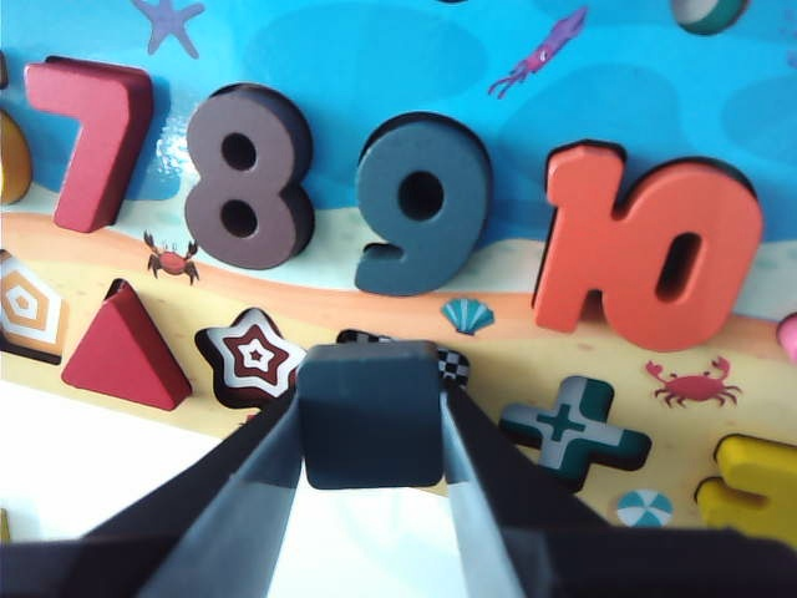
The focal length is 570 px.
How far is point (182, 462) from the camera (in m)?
0.172
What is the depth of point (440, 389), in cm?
12.4
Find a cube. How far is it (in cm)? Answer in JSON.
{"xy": [371, 414], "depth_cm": 12.5}
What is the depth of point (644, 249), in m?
0.110
